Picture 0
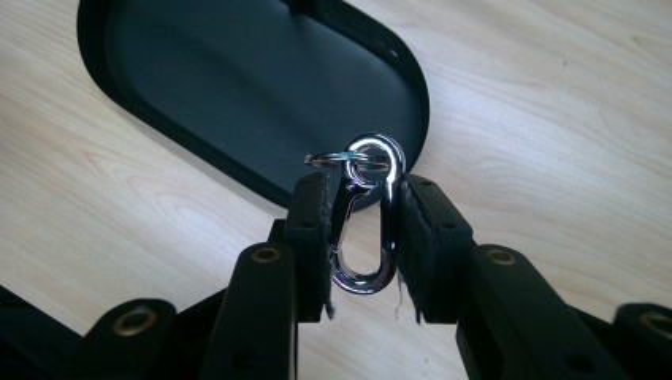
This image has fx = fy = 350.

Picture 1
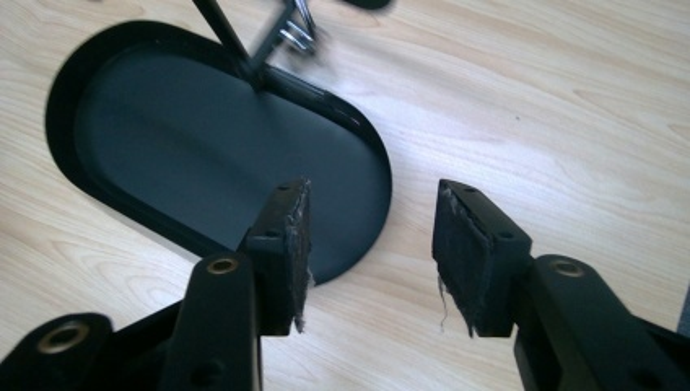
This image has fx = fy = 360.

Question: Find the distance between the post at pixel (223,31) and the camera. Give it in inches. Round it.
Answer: 9 inches.

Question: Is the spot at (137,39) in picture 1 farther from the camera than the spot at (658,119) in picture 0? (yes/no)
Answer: Yes.

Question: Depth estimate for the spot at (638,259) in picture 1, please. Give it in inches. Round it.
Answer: 10 inches.

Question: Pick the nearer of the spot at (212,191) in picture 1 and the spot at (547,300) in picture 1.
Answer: The spot at (547,300) in picture 1.

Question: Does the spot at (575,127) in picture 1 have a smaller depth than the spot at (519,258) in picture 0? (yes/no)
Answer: No.

